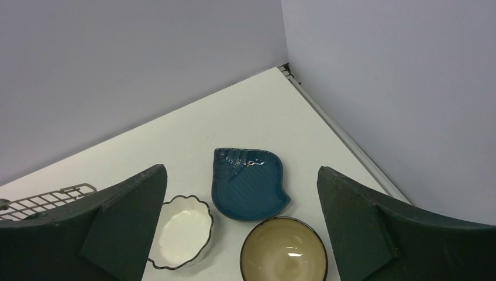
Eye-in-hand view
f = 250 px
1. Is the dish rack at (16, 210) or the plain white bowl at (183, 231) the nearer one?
The plain white bowl.
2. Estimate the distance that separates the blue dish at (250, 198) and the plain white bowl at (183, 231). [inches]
5.9 inches.
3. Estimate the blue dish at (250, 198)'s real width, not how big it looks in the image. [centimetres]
15.0 centimetres.
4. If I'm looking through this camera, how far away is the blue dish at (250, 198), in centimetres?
50.7 centimetres.
